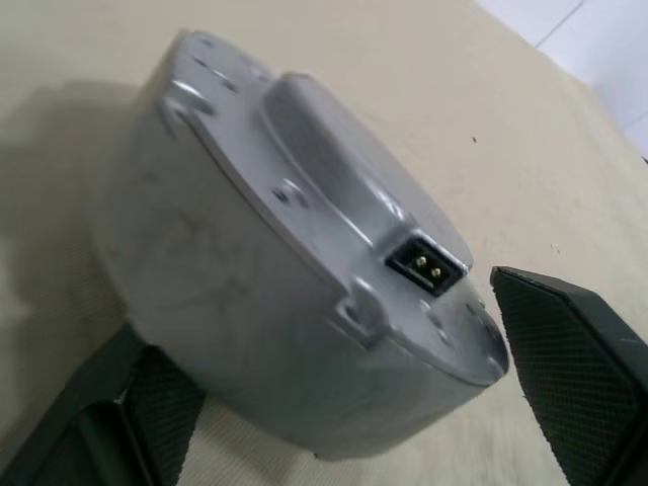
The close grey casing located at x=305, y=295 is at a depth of 5.7 cm.
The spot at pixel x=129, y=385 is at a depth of 6.0 cm.
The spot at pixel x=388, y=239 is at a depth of 6.6 cm.
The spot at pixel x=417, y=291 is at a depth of 7.1 cm.
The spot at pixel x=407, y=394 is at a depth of 6.5 cm.
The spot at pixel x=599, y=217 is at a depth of 37.9 cm.
